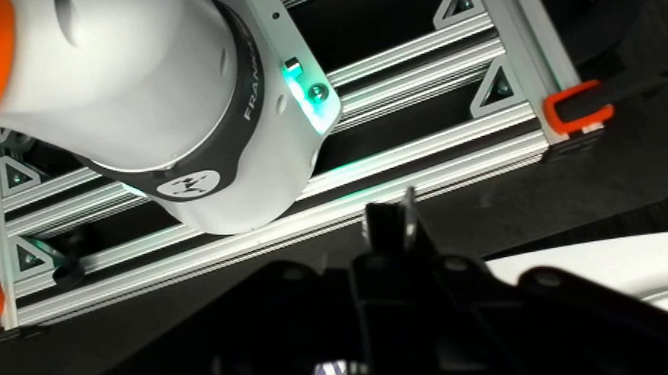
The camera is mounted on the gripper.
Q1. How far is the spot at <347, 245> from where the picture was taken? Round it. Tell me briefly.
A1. From where the picture was taken, the spot at <347, 245> is about 44 cm away.

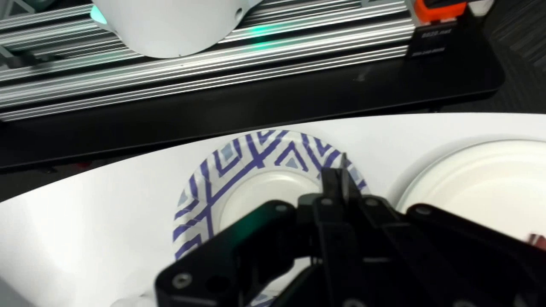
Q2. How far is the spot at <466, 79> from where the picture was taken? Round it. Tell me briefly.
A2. From where the picture was taken, the spot at <466, 79> is about 30 cm away.

